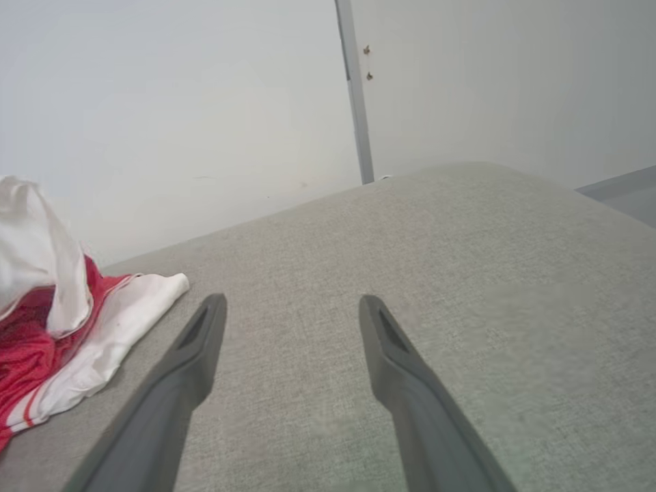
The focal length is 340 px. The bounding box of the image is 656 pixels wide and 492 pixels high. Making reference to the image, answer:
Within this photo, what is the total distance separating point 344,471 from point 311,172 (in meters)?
0.495

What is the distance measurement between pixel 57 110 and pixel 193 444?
0.516 m

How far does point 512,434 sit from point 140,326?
0.239 meters

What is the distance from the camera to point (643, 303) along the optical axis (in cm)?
19.6

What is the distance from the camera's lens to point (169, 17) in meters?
0.441

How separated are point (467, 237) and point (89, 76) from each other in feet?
1.694

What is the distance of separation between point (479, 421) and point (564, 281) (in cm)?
11.8

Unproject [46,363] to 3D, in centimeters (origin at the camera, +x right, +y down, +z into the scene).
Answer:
(-18.9, 7.8, 20.1)

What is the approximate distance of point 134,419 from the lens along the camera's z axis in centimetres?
6.0

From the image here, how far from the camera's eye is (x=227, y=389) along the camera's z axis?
0.186 m

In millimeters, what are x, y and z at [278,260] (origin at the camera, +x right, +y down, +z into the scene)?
(-44, 13, 296)

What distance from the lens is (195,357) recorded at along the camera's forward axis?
0.079 meters

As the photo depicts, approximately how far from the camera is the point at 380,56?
0.595 m

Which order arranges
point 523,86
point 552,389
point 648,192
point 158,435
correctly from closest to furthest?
point 158,435 < point 552,389 < point 523,86 < point 648,192

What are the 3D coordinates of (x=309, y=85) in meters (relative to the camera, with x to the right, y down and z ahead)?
(-0.028, -0.239, 0.523)

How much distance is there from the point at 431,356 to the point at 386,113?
544 millimetres

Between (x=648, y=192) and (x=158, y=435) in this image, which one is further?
(x=648, y=192)

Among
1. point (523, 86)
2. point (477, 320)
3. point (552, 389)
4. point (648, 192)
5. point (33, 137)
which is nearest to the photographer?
point (552, 389)

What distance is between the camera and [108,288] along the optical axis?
0.291 meters

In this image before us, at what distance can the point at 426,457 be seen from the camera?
61 mm

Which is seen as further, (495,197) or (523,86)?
(523,86)

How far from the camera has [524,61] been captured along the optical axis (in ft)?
2.160

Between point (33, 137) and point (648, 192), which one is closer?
point (33, 137)
